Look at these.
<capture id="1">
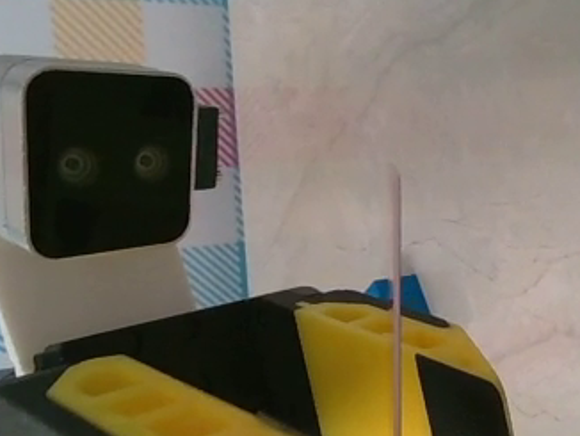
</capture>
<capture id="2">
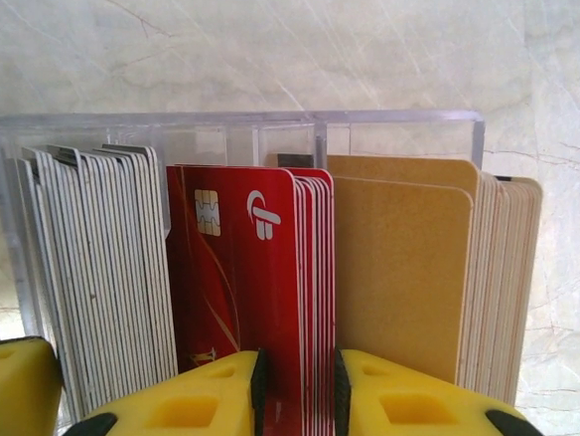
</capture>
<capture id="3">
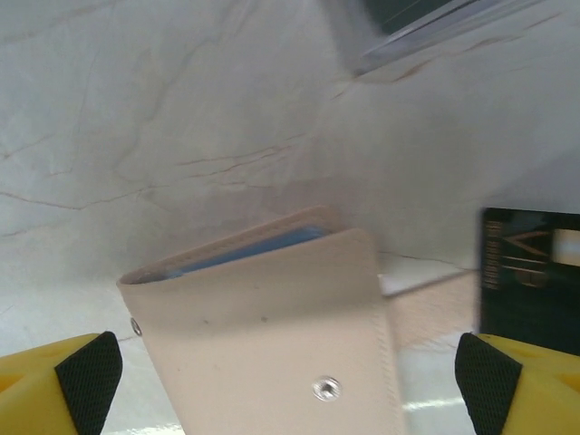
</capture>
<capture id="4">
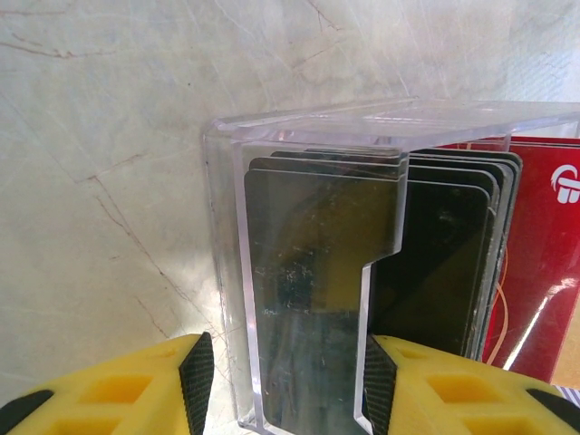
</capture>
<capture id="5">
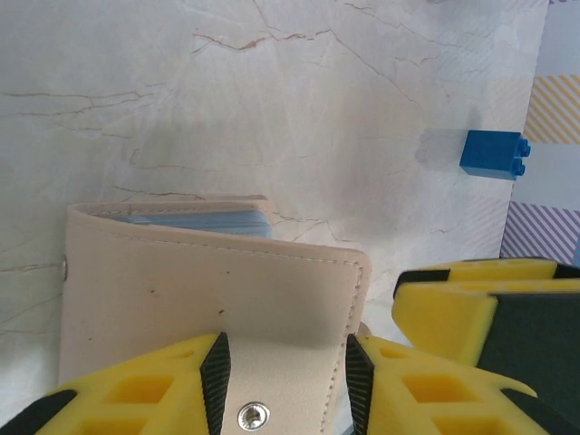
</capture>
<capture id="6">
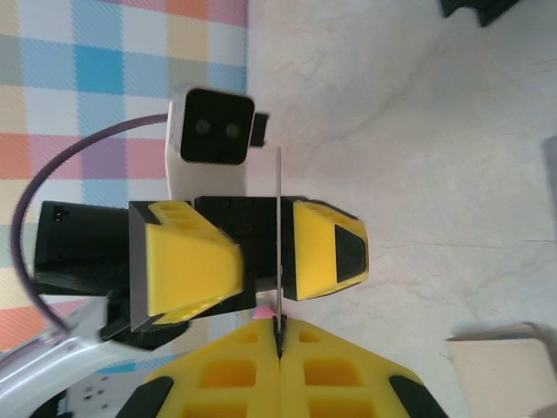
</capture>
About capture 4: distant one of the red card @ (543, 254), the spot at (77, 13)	the red card @ (543, 254)
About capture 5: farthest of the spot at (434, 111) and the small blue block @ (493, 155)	the small blue block @ (493, 155)
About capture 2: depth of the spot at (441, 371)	0.074 m
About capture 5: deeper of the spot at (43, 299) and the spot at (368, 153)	the spot at (368, 153)
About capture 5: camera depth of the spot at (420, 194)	0.256 m
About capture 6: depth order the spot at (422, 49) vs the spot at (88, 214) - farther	the spot at (422, 49)
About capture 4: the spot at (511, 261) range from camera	0.107 m
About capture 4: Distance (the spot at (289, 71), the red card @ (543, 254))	0.091 m
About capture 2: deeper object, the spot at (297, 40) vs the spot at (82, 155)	the spot at (297, 40)
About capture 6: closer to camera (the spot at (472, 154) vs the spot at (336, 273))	the spot at (336, 273)
